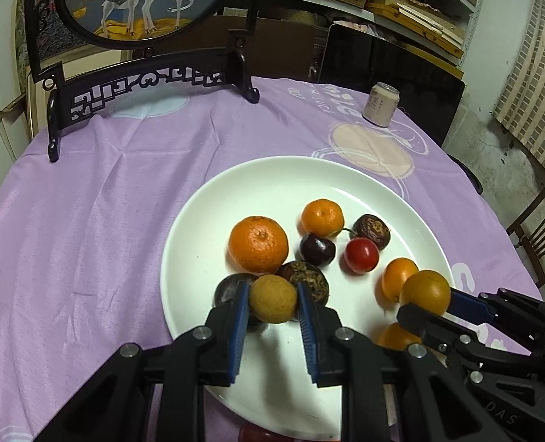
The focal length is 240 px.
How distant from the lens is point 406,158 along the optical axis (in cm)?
38.1

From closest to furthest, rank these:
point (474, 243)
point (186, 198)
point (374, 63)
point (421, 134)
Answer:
point (186, 198), point (474, 243), point (421, 134), point (374, 63)

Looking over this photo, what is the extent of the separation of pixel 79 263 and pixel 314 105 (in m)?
0.48

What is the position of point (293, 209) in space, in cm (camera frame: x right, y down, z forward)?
(2.1, -1.1, 24.0)

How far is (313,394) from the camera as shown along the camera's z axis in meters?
0.13

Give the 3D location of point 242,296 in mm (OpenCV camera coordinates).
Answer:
(-13, 34, 106)

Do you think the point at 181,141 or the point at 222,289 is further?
the point at 181,141

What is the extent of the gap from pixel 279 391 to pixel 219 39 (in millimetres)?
1158

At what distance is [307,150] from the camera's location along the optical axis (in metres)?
0.33

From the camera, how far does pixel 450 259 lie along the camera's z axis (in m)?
0.24

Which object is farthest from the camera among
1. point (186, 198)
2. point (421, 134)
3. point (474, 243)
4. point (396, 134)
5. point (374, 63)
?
point (374, 63)

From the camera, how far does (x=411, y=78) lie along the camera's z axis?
0.97 meters

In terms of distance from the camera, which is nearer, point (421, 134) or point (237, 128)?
point (237, 128)

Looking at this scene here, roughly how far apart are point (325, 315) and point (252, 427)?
90mm

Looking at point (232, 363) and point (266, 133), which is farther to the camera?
point (266, 133)

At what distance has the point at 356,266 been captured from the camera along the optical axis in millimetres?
191

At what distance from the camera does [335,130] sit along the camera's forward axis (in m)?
0.40

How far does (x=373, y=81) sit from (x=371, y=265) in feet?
3.78

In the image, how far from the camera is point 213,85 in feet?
1.40

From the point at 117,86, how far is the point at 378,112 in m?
0.50

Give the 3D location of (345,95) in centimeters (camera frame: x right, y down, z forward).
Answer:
(18.8, -32.2, 54.8)

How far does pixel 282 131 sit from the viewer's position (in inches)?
14.21

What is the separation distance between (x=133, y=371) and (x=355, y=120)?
514mm
